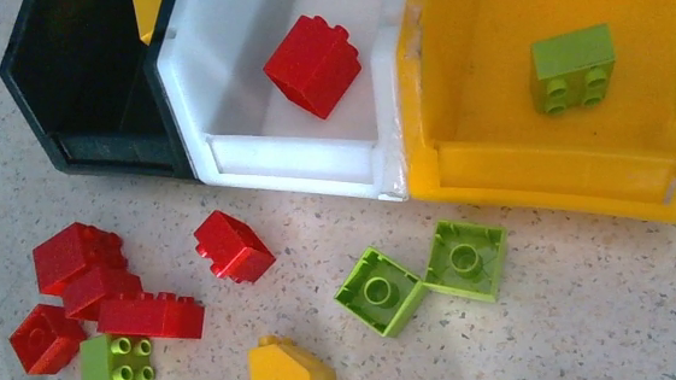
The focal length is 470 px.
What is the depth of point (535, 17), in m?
0.25
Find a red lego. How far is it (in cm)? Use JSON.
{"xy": [312, 65], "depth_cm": 24.9}
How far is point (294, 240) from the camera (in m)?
0.27
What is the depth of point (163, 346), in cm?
28.4
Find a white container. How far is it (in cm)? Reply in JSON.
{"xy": [246, 138], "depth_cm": 23.9}
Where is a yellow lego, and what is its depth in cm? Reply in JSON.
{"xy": [286, 375], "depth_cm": 21.9}
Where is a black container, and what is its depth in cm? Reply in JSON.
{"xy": [75, 57], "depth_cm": 29.9}
